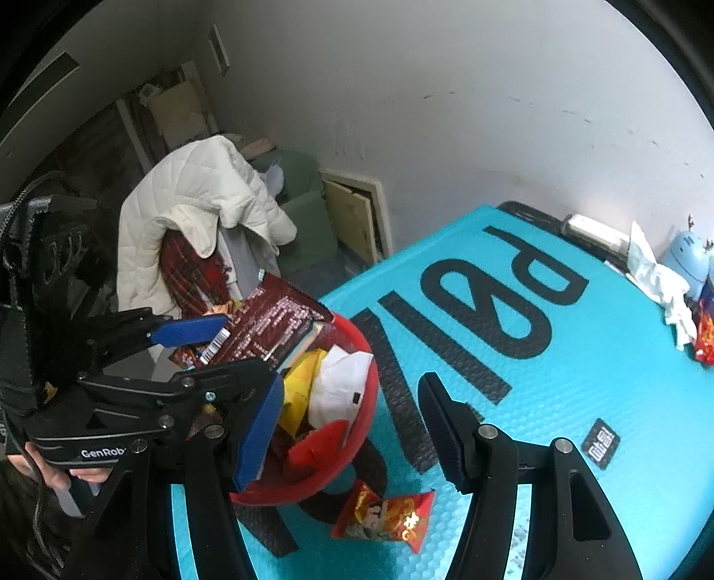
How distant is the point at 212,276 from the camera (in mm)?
631

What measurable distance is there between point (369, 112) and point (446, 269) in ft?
1.894

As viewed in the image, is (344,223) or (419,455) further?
(344,223)

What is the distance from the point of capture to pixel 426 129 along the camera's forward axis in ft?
1.690

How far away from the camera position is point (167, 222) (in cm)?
52.9

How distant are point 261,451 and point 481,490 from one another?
0.071 metres

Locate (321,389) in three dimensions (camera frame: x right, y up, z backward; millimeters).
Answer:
(-22, -61, -191)

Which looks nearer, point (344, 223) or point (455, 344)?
point (455, 344)

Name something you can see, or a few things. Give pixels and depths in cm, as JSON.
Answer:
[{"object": "teal mat", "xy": [558, 379], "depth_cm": 19.3}, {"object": "white jacket", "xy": [201, 201], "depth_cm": 52.8}, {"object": "brown packet", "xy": [268, 330], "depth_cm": 16.4}, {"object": "basket", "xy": [349, 453], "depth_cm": 15.2}]

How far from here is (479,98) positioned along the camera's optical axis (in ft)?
1.180

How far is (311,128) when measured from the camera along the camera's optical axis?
917 mm

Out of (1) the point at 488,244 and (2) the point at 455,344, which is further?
(1) the point at 488,244

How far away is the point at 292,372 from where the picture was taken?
7.00 inches

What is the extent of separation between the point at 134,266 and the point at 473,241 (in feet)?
2.781

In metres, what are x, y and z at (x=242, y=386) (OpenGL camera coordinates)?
(-0.057, -0.042, -0.131)

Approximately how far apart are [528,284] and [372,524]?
29.2cm

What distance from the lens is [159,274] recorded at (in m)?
0.644

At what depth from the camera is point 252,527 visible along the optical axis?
164 millimetres
